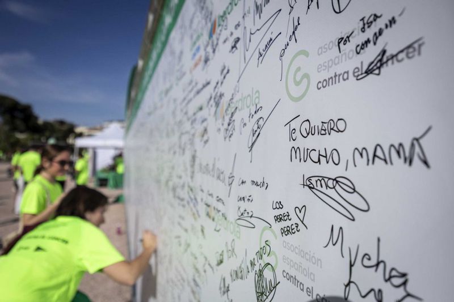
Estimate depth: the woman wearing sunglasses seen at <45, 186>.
11.9 feet
